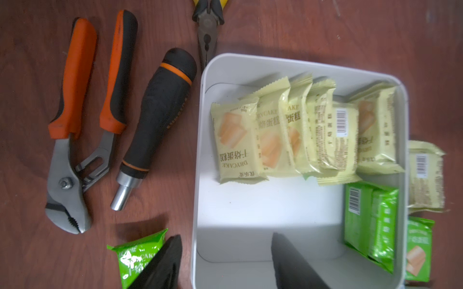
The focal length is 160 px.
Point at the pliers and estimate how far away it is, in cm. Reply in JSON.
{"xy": [68, 185], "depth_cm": 14.9}
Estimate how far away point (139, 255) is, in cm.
15.3
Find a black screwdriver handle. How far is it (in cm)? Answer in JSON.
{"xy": [166, 93], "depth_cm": 14.6}
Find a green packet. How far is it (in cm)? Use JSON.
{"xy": [135, 253], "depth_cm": 15.3}
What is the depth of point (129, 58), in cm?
15.9
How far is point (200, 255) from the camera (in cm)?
17.6
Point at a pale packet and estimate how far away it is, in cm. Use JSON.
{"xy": [234, 117], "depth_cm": 15.5}
